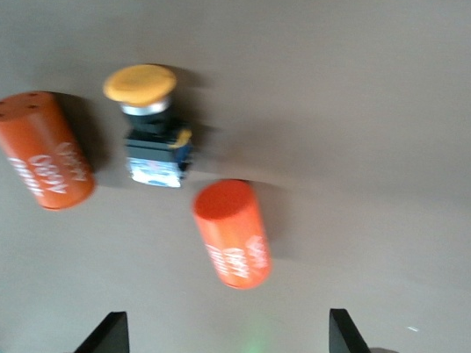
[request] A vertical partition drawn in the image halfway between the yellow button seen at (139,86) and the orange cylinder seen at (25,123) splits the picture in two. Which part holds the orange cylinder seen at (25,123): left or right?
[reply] left
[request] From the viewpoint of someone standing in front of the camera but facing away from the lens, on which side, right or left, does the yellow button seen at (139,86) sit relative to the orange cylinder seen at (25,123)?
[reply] right
